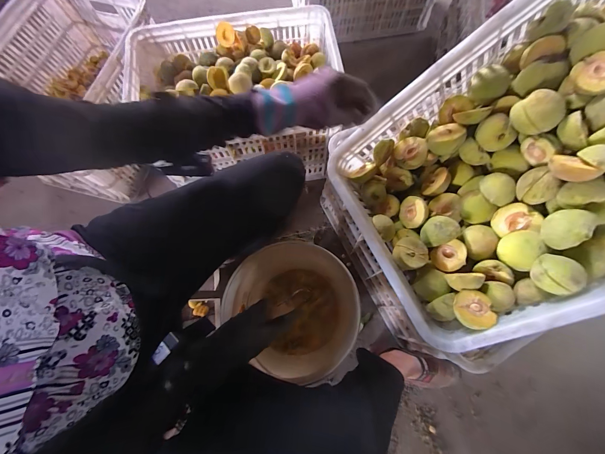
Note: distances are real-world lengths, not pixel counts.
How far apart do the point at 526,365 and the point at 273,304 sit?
82.7 cm

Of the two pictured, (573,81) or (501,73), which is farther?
(501,73)

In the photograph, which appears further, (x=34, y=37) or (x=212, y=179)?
(x=34, y=37)

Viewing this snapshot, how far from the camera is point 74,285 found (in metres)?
0.312

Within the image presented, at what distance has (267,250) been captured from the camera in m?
0.544

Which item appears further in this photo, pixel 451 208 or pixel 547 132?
pixel 451 208

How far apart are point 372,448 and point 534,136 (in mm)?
456

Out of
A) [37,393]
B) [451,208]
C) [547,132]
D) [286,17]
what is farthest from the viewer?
[286,17]

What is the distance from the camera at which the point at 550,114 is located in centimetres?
33.6

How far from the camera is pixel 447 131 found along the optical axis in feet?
1.397

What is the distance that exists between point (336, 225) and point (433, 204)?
357 mm

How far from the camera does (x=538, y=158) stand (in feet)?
1.230

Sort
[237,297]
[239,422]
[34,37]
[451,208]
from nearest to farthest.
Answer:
[239,422] < [451,208] < [237,297] < [34,37]

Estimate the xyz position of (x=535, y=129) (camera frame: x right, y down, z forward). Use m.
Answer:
(0.316, -0.131, 0.354)

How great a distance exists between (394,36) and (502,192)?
42.27 inches

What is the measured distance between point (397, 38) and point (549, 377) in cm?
133.0

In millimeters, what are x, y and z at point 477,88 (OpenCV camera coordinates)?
(268, -213, 402)

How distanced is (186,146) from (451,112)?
0.421m

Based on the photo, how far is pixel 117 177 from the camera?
0.778 metres

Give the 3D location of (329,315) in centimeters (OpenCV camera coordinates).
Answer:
(6.9, 22.8, 67.9)

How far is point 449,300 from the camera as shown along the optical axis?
0.387 metres

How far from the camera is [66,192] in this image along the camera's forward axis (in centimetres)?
90.0

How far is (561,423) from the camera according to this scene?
0.709 metres
